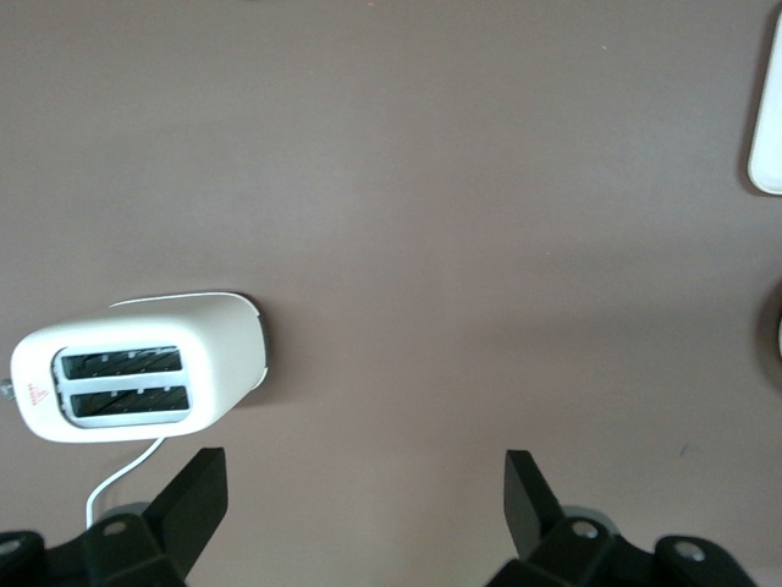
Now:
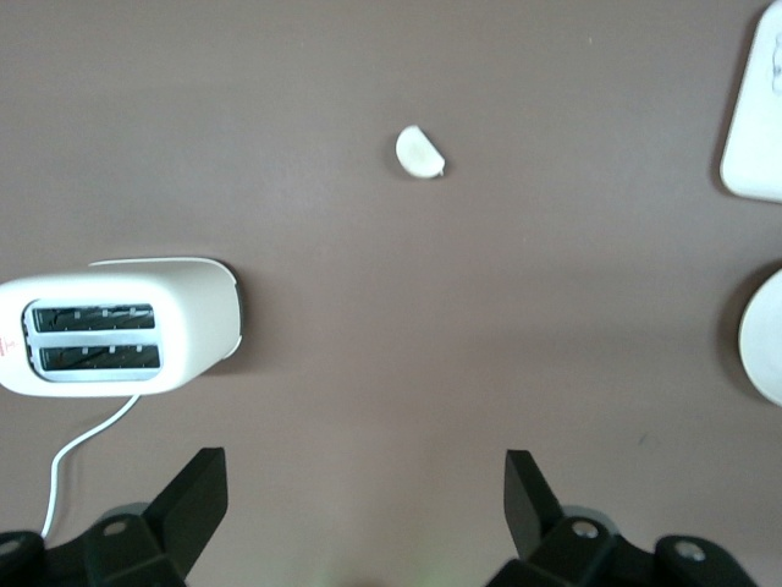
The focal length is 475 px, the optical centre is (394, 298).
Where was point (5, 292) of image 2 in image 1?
[33, 342]
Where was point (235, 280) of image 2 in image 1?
[258, 312]
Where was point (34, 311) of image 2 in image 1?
[63, 359]
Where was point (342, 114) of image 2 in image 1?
[355, 139]
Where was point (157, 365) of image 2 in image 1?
[186, 405]
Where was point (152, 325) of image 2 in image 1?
[179, 367]
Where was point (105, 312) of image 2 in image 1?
[132, 353]
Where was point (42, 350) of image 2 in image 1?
[72, 397]
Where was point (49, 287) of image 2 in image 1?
[74, 335]
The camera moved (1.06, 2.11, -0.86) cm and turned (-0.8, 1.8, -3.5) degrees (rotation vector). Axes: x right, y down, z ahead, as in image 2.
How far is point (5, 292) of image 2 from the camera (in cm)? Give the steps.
Same point in image 1: (33, 342)
Lens distortion: small
Corrected for the turn = (33, 342) rotated by (0.8, -1.8, 3.5) degrees = (7, 313)
Disparity in y = 313 - 292 = 21 px
Pixels from centre = 313 - 298 = 15 px
Depth = (focal length * move down - pixels from centre * move ahead) / disparity = (475 * 2.11 - 15 * (-0.86)) / 21 = (1002.25 - (-12.9)) / 21 = 1015.15 / 21 = 48.3 cm
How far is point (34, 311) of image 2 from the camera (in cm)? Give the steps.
Same point in image 1: (63, 359)
Lens distortion: small
Corrected for the turn = (63, 359) rotated by (0.8, -1.8, 3.5) degrees = (38, 332)
Disparity in y = 332 - 311 = 21 px
Pixels from centre = 332 - 298 = 34 px
Depth = (focal length * move down - pixels from centre * move ahead) / disparity = (475 * 2.11 - 34 * (-0.86)) / 21 = (1002.25 - (-29.24)) / 21 = 1031.49 / 21 = 49.1 cm
